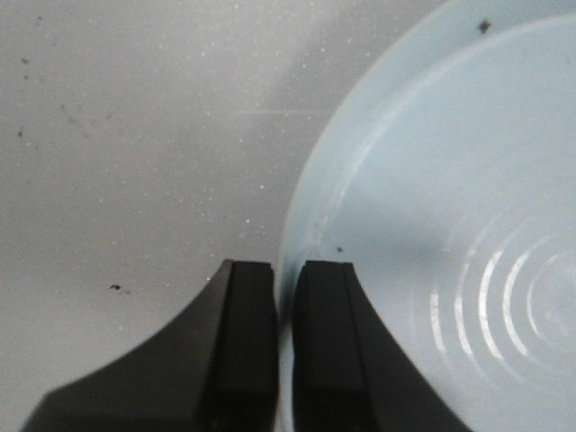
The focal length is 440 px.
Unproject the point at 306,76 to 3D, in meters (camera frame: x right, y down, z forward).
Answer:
(0.005, -0.034, 0.126)

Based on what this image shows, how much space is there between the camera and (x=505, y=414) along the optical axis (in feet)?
0.446

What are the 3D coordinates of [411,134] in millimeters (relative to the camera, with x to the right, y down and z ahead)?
(35, -18, 126)

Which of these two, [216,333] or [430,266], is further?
[430,266]

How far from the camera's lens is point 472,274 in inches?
5.13

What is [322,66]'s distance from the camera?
0.412ft

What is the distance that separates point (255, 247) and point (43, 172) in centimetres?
6.6

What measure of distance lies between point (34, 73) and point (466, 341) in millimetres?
149

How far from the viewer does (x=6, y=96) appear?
0.423 ft

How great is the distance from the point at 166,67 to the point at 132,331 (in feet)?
0.265

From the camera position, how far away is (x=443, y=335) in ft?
0.437

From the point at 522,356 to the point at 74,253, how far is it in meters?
0.138

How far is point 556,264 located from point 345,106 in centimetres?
7.6

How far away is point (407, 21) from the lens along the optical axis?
12.2 cm

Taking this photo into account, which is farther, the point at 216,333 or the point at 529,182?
the point at 529,182

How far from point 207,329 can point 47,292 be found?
80mm

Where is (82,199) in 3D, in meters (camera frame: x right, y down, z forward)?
(-0.062, 0.001, 0.132)

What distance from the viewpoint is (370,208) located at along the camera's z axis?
13.0 centimetres

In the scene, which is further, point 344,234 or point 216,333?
point 344,234

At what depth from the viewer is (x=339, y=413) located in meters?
0.072

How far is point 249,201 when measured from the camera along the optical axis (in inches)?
5.17
